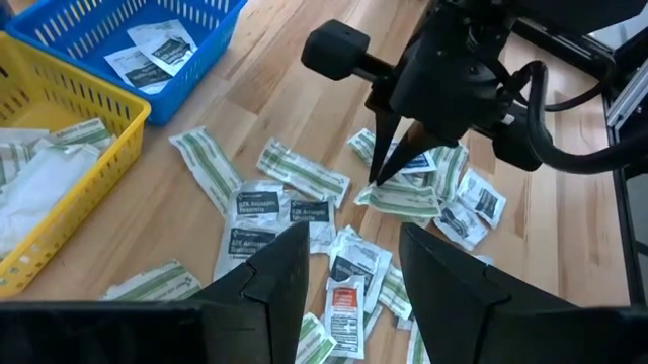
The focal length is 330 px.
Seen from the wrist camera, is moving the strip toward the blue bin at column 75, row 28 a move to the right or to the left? Left
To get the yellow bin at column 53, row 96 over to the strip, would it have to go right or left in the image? Right
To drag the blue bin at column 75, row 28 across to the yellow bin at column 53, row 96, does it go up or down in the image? Down
